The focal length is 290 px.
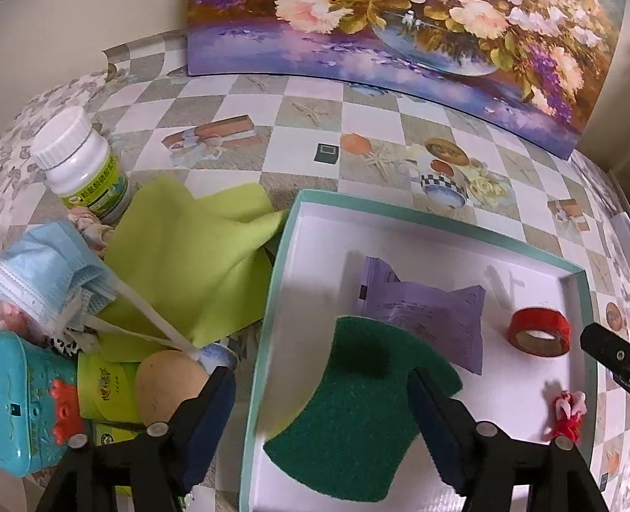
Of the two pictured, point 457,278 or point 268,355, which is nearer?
point 268,355

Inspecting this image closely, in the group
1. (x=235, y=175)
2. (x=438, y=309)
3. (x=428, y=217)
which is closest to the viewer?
(x=438, y=309)

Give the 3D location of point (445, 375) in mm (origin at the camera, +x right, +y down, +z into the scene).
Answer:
(66, 58, 127)

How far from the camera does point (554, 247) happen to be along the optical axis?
0.813ft

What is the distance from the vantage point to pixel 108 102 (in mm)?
295

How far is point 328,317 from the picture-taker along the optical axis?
188 millimetres

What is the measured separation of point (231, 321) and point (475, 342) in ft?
0.522

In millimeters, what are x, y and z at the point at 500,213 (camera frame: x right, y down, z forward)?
(187, -49, 253)

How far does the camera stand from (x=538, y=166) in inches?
12.04

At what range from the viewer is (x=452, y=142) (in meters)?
0.291

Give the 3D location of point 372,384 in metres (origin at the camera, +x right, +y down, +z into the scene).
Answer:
(0.028, 0.060, 0.128)

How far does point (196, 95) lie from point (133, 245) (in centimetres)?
23.3

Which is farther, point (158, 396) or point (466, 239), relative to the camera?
point (466, 239)

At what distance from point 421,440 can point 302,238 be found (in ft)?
0.541

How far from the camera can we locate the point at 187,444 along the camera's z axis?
6.1 centimetres

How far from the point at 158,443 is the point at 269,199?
196mm

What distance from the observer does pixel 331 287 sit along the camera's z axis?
7.78 inches

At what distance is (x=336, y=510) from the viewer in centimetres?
13.2

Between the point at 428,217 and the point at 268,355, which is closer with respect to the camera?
the point at 268,355

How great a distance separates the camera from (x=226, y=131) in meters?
0.264

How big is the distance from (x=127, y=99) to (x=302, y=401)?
1.366ft

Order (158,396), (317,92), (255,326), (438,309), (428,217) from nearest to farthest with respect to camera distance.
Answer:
(158,396)
(438,309)
(255,326)
(428,217)
(317,92)

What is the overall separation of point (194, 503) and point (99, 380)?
101 mm
